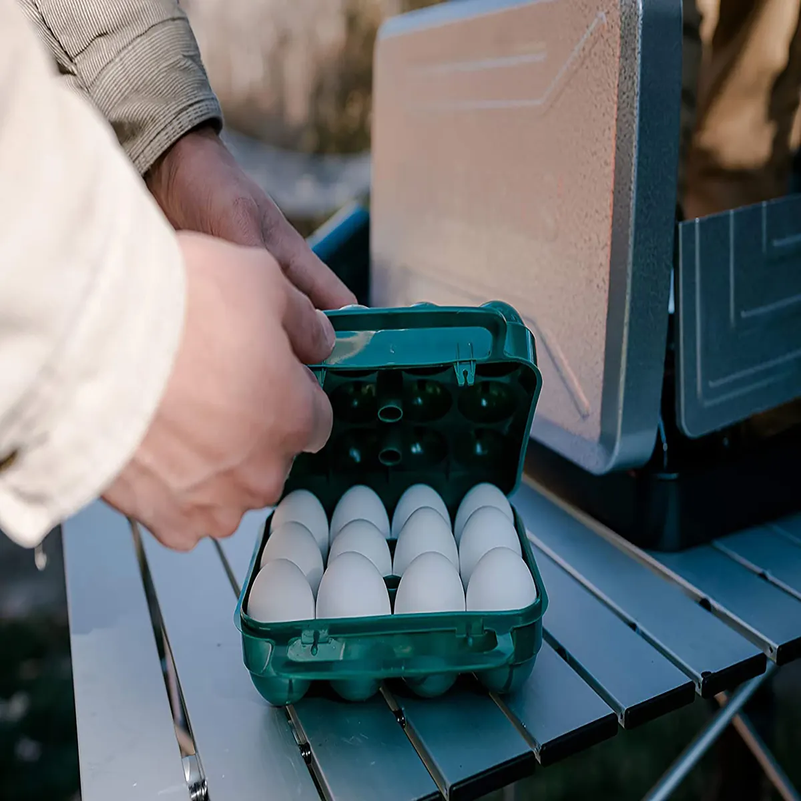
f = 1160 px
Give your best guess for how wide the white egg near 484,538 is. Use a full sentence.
Side to side, the width of the white egg near 484,538 is about 4.1 centimeters.
